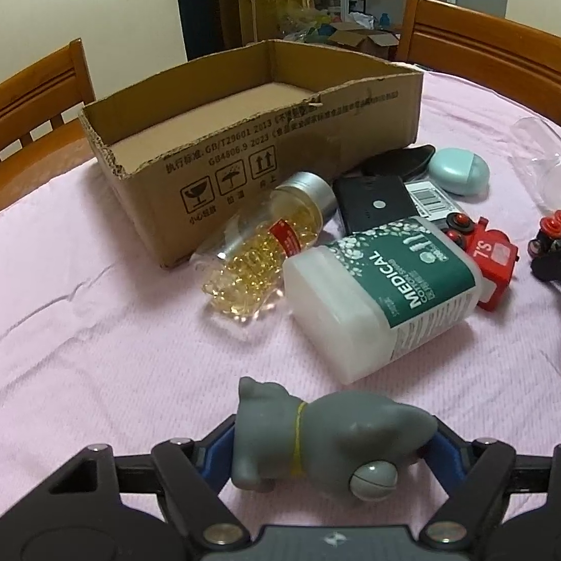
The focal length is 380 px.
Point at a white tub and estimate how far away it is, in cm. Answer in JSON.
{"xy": [385, 290], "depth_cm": 16.1}
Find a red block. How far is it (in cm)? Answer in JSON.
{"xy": [492, 260], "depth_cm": 19.4}
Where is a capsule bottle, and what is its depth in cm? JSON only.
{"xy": [263, 244], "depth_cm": 18.9}
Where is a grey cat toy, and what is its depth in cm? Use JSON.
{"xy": [283, 423], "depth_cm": 12.0}
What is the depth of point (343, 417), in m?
0.114
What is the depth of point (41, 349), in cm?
18.9
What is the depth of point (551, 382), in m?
0.180
